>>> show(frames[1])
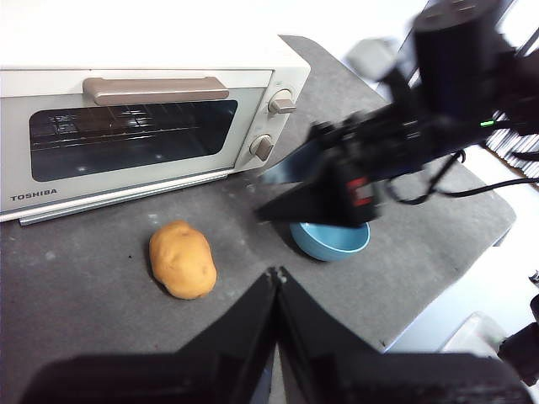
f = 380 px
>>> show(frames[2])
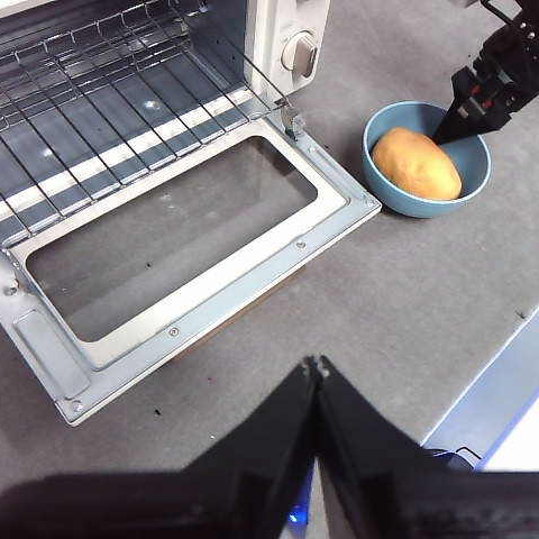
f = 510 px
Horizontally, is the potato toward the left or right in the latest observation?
Right

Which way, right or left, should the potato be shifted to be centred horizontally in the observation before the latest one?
Right

